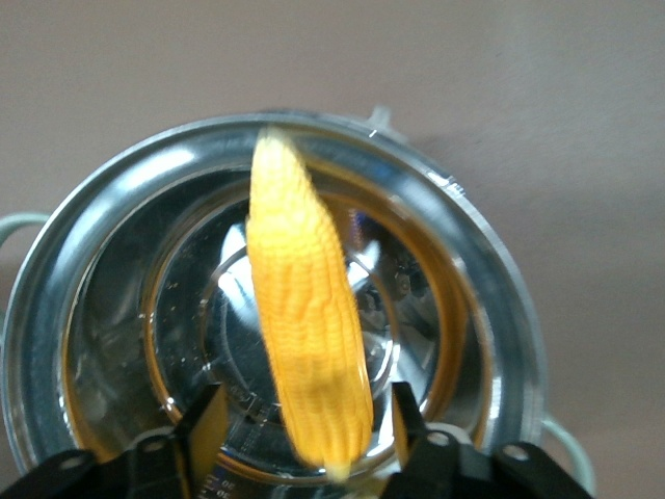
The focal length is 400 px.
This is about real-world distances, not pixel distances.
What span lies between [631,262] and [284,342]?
25.4cm

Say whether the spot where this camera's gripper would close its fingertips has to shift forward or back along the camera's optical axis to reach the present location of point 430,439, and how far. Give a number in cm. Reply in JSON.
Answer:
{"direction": "back", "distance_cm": 5.2}

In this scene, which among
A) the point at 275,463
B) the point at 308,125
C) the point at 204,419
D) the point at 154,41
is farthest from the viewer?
the point at 154,41

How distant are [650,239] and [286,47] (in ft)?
0.96

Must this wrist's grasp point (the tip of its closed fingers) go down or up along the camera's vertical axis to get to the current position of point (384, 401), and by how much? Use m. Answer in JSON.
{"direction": "down", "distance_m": 0.034}

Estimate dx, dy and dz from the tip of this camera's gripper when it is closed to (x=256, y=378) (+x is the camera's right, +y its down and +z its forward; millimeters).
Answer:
(-44, 30, 117)

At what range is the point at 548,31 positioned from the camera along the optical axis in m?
0.28

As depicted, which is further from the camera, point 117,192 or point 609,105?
point 609,105

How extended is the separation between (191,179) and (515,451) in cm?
16.1

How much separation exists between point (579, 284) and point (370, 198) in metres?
0.19

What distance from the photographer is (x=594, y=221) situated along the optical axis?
0.28 metres

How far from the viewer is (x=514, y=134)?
0.927 ft

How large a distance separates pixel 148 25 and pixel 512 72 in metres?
0.27

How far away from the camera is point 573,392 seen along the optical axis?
29.3 cm

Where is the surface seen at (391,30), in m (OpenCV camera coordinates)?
(0.040, -0.157, 0.285)

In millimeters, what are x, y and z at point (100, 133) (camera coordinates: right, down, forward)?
(-185, -93, 314)

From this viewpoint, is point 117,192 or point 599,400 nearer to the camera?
point 117,192

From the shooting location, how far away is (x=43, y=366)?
181 mm

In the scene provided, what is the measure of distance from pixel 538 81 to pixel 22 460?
1.196 ft

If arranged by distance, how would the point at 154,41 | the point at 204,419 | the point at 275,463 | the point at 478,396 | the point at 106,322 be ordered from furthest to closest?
the point at 154,41 → the point at 275,463 → the point at 106,322 → the point at 478,396 → the point at 204,419

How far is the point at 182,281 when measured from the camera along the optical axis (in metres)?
0.25

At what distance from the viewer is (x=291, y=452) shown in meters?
0.28

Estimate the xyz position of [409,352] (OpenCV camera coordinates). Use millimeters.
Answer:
(45, 61, 242)

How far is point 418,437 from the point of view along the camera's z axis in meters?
0.11

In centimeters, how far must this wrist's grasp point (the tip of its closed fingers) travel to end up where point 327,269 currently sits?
5.4

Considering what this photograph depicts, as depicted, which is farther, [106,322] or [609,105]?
[609,105]

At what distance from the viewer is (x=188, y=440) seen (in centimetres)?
11.6
